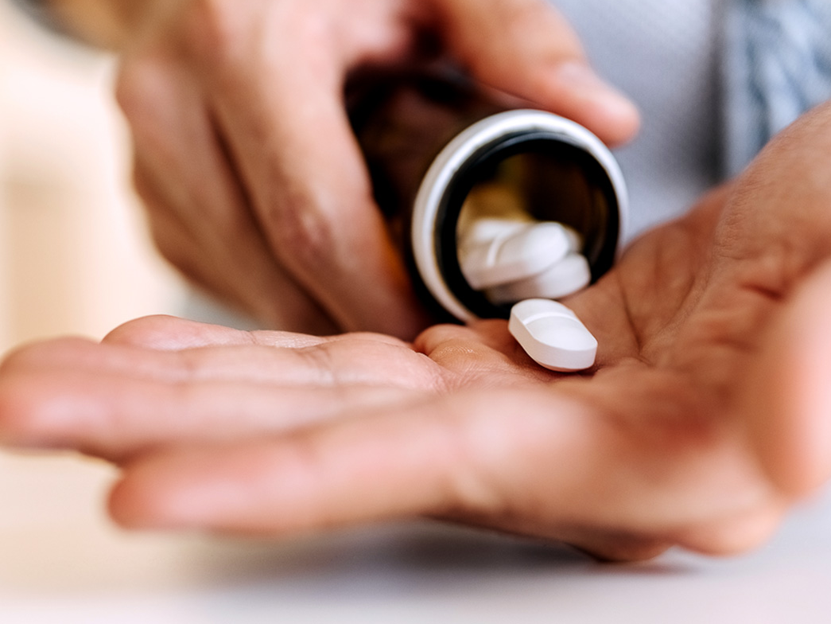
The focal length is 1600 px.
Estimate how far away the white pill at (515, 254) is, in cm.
28.8
